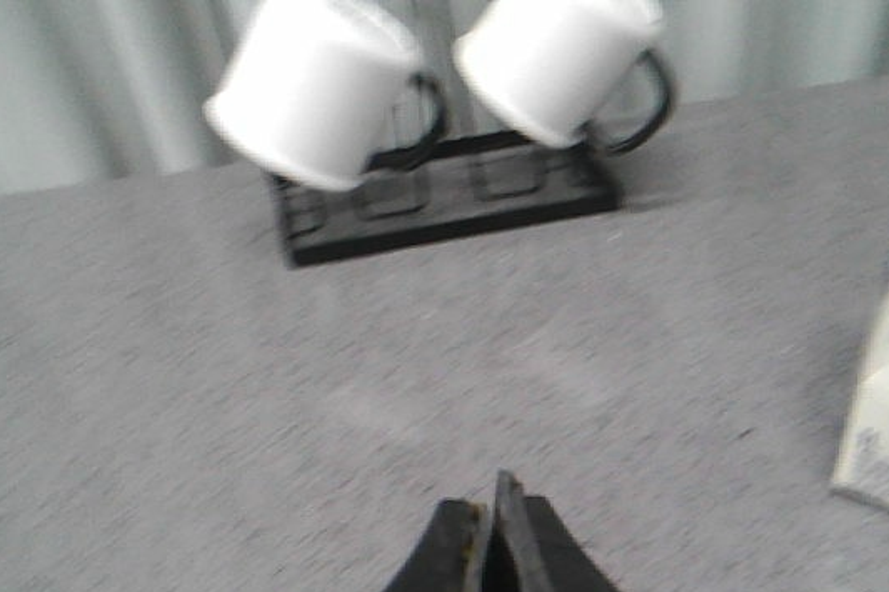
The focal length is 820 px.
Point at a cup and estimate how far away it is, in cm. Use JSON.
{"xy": [317, 74], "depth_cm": 42.4}
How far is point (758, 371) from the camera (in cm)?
41.0
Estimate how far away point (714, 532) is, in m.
0.334
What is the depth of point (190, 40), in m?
0.609
